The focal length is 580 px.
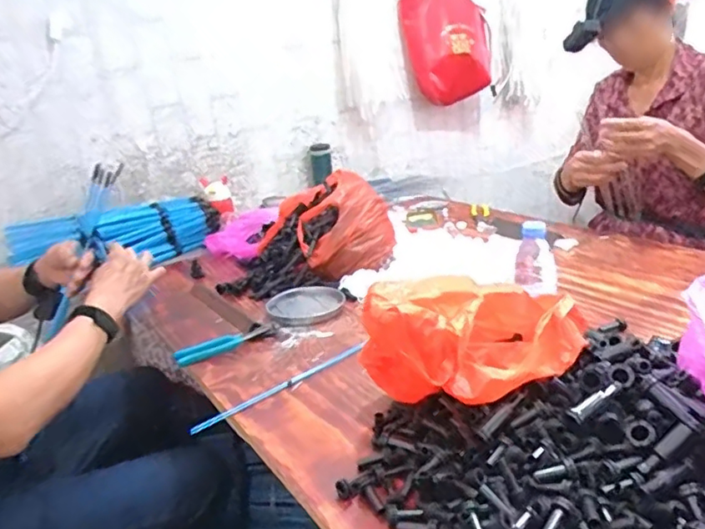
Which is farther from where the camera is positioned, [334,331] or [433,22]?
[433,22]

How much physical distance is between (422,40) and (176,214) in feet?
2.92

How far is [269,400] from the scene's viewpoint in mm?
754

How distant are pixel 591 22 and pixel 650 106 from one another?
23.7 cm

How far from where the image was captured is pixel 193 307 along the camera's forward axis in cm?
109.1

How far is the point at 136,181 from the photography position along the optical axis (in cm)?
148.2

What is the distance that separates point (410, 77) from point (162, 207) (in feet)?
2.81

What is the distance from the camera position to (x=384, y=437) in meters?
0.62

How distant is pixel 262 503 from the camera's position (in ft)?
4.32

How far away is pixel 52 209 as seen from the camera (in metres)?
1.37

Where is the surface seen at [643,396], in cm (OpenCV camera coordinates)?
(28.0, 12.7, 55.3)

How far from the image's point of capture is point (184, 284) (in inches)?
46.69

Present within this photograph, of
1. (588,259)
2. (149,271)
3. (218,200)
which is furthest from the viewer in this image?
(218,200)

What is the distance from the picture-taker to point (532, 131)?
208.2cm

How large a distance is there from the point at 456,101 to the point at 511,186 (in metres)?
0.46

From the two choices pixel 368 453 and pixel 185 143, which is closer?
pixel 368 453

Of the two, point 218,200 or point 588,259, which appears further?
point 218,200

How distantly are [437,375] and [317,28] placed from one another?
1334mm

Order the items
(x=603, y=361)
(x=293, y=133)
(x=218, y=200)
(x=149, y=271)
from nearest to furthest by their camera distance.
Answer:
(x=603, y=361) < (x=149, y=271) < (x=218, y=200) < (x=293, y=133)

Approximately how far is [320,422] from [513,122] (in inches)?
65.53

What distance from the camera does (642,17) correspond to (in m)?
1.25

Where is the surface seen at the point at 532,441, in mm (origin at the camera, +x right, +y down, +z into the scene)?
(173, 171, 554)

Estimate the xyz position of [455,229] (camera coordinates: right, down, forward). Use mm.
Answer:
(237, -80, 1333)
